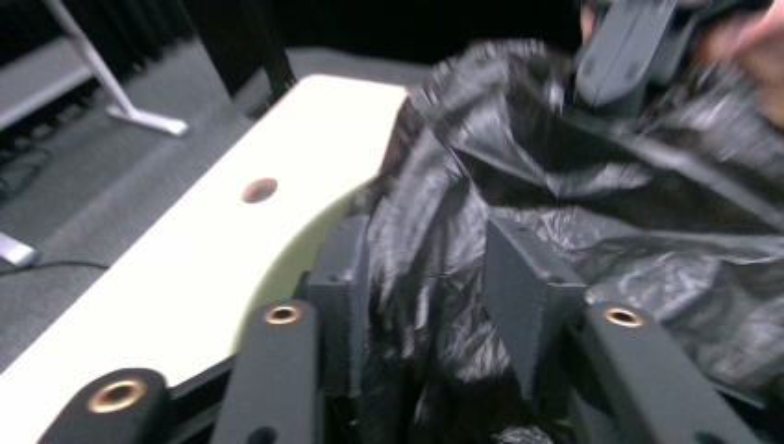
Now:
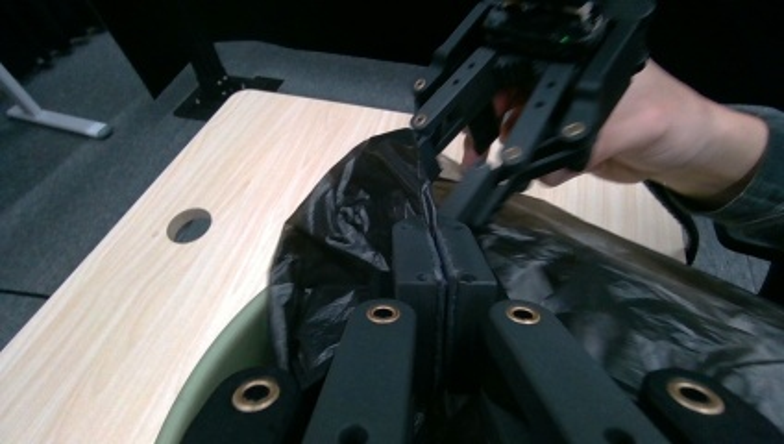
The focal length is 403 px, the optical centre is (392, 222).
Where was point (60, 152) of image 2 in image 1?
[146, 147]
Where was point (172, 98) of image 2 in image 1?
[245, 101]
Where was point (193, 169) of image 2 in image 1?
[264, 142]
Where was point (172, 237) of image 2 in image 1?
[244, 199]
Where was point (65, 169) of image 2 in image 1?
[149, 161]
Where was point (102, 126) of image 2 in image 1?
[183, 126]
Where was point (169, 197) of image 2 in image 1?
[242, 164]
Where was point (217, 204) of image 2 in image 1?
[284, 172]
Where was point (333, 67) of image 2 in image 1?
[396, 75]
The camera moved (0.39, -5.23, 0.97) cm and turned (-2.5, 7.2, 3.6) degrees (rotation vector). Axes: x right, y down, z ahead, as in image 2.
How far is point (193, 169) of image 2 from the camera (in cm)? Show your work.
Match in image 1: (264, 142)
Lens distortion: small
Corrected for the turn = (264, 142) rotated by (2.5, -7.2, -3.6) degrees = (198, 129)
Parallax in y = 129 - 169 = -40 px
Pixels from centre = 129 - 222 = -93 px
Depth = (focal length * move down - pixels from centre * move ahead) / parallax = (403 * (-5.23) - (-93) * 0.97) / (-40) = (-2107.69 - (-90.21)) / (-40) = -2017.48 / (-40) = 50.4 cm
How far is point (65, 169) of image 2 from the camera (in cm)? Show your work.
Match in image 1: (149, 161)
Lens distortion: small
Corrected for the turn = (149, 161) rotated by (2.5, -7.2, -3.6) degrees = (67, 155)
Parallax in y = 155 - 169 = -14 px
Pixels from centre = 155 - 222 = -67 px
Depth = (focal length * move down - pixels from centre * move ahead) / parallax = (403 * (-5.23) - (-67) * 0.97) / (-14) = (-2107.69 - (-64.99)) / (-14) = -2042.7 / (-14) = 145.9 cm
